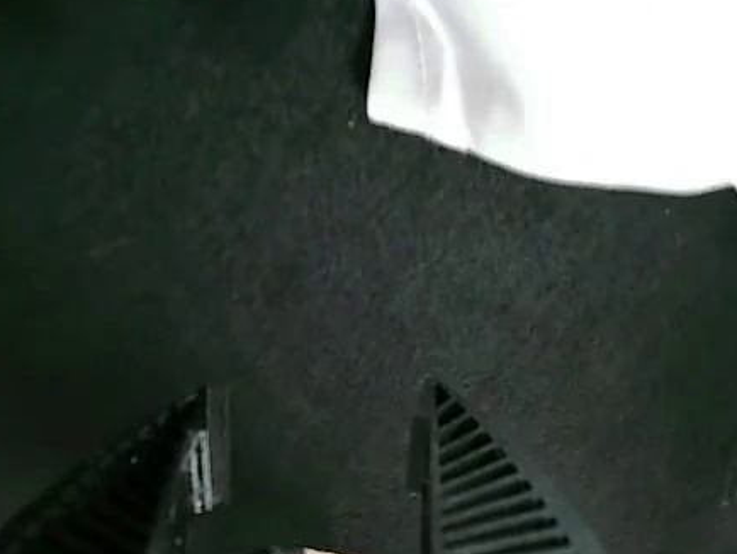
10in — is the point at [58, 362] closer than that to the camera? yes
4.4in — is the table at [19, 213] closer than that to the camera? no
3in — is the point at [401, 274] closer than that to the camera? no
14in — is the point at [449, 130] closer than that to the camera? yes
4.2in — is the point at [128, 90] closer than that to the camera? no
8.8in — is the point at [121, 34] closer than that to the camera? yes
